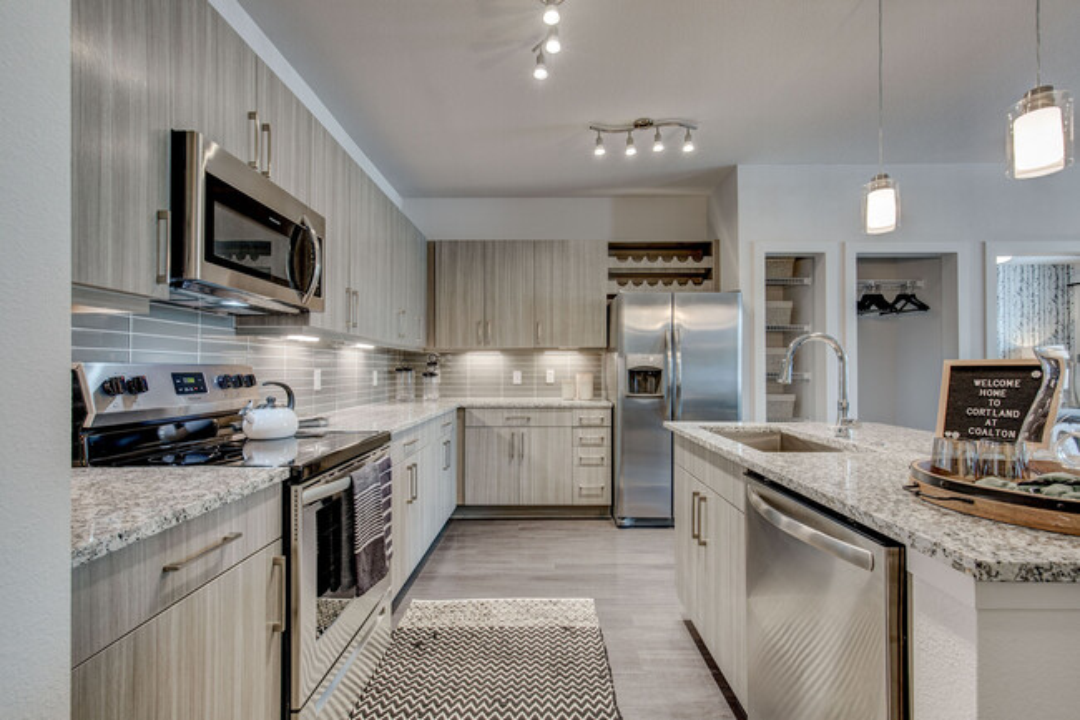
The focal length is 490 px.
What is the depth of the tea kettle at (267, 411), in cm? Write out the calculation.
Endpoints: (269, 380), (269, 440)
True span ≈ 21.4 cm
Apparent span = 440 - 380 = 60 px
Depth = focal length * true span / apparent span = 490 * 21.4 / 60 = 174.8 cm
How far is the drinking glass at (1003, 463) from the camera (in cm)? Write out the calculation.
Endpoints: (977, 461), (1028, 460)
True span ≈ 9.9 cm
Apparent span = sqrt((1028 - 977)^2 + (461 - 460)^2) = 51 px
Depth = focal length * true span / apparent span = 490 * 9.9 / 51 = 95.1 cm
